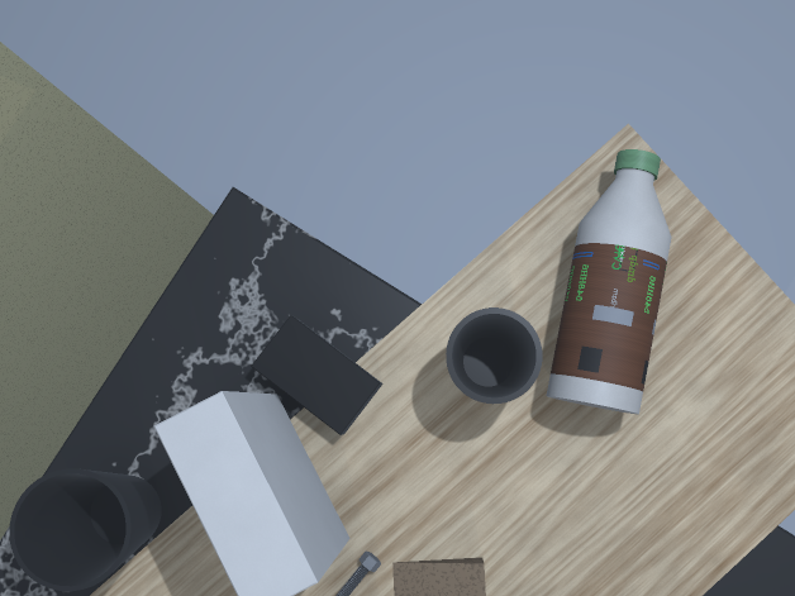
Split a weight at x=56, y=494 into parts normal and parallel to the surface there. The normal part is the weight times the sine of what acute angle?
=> 8°
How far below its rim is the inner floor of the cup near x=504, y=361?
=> 3.0 inches
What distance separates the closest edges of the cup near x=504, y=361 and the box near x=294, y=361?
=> 2.0 inches
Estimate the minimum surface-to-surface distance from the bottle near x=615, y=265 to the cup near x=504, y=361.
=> 0.6 inches
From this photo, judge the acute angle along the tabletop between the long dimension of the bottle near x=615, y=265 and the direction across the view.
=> 78°
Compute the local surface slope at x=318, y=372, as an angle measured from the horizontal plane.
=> 0°
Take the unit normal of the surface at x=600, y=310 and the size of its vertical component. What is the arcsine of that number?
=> 70°
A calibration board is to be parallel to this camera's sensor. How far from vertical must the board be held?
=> 82°
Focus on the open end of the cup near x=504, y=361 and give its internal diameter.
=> 2.1 inches
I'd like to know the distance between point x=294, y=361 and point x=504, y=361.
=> 5.8 inches
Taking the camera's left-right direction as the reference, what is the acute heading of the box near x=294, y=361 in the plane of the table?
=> 38°
